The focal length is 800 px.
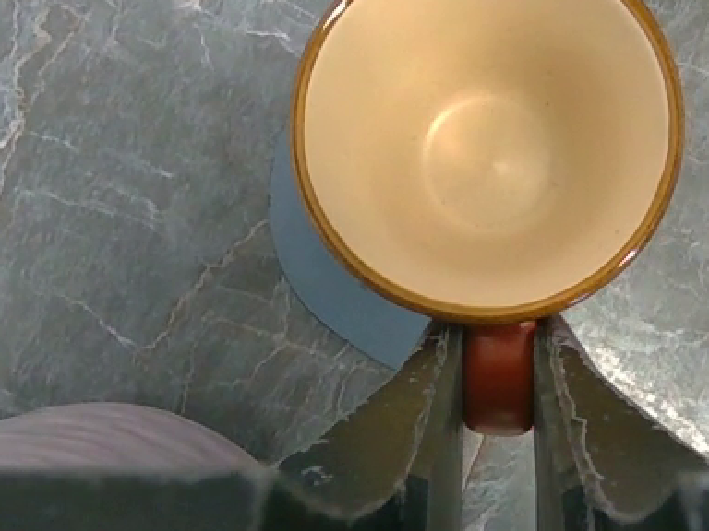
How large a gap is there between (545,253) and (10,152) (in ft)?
0.44

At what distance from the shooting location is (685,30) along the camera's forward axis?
18.5cm

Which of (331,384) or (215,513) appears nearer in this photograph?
(215,513)

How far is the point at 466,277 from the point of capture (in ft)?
0.42

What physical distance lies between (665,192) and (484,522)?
10.0 cm

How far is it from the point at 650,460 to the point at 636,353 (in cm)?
11.5

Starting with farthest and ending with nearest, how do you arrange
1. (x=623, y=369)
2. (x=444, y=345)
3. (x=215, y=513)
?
(x=623, y=369) > (x=444, y=345) > (x=215, y=513)

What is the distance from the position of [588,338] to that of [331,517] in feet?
0.51

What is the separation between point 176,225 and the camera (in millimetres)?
197

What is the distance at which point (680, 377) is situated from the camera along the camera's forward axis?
0.18 meters

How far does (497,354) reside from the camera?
0.13 m

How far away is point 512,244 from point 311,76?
42 millimetres

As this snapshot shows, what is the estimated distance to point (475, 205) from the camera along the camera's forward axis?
0.13 meters

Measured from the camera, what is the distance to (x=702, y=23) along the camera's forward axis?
18.5 centimetres

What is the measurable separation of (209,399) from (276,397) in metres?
0.01

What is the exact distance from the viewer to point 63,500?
0.04 meters

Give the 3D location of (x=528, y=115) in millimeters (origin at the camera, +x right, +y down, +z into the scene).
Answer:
(29, -25, 130)

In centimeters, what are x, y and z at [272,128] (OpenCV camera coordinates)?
(-1.8, -3.3, 19.5)

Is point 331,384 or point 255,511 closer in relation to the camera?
point 255,511

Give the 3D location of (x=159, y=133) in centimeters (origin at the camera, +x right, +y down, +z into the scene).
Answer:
(-4.4, -3.1, 19.8)

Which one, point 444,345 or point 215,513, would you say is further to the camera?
point 444,345

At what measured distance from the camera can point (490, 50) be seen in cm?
12.9

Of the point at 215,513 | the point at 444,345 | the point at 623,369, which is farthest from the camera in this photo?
the point at 623,369
